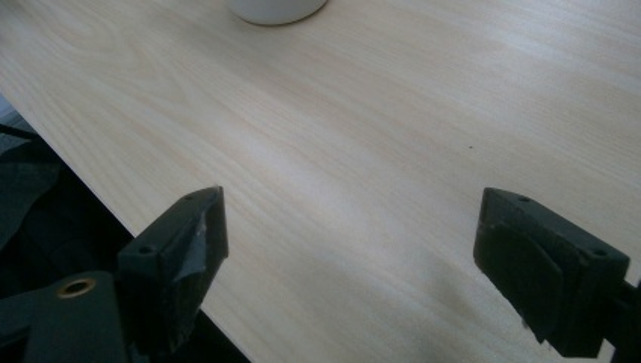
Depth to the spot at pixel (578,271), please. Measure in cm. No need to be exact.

6

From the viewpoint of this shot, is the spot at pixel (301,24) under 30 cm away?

Yes.

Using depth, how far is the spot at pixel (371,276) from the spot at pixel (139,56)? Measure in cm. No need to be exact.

19

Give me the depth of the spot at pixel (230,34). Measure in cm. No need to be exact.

20

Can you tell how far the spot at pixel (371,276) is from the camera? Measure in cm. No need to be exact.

12

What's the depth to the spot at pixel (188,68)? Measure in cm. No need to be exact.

19

